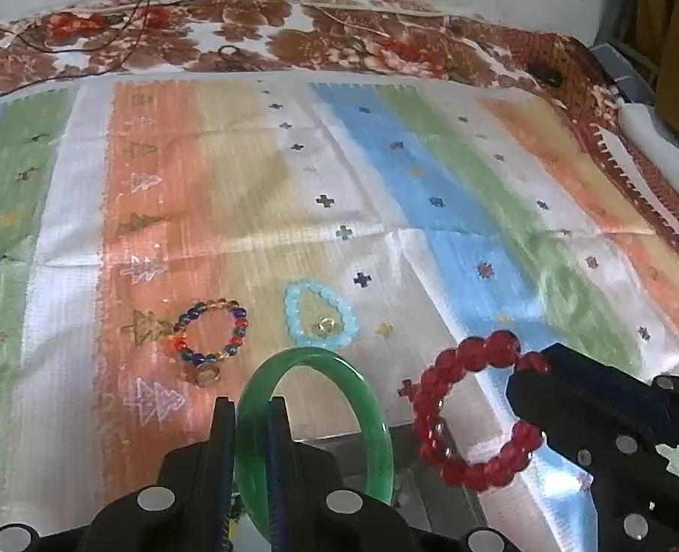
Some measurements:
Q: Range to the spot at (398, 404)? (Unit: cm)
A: 33.7 centimeters.
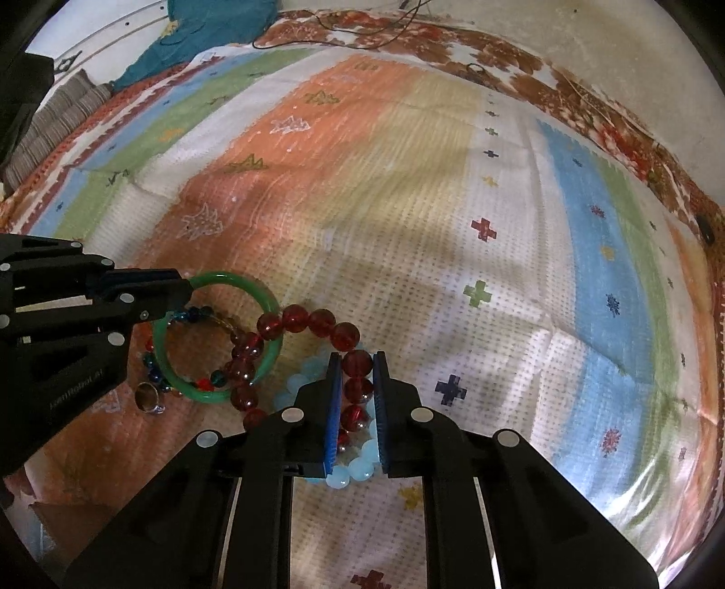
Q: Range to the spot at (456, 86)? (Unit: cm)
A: 31.2 centimeters.
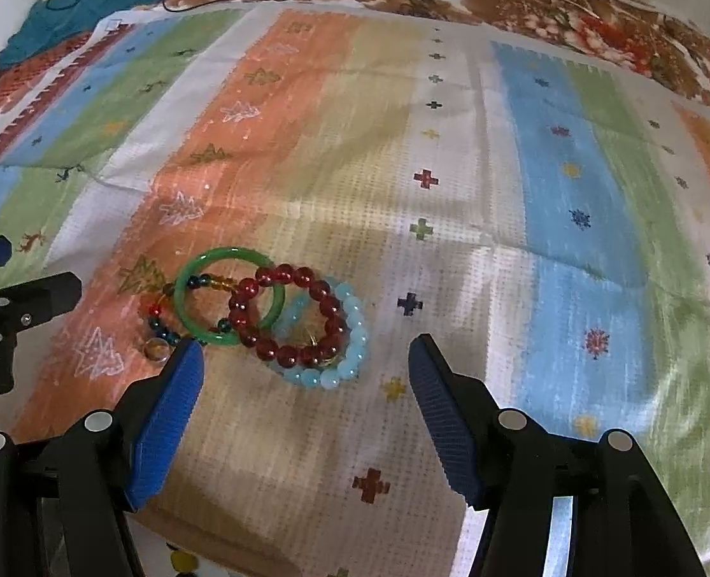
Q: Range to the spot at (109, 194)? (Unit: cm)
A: 29.1 centimeters.
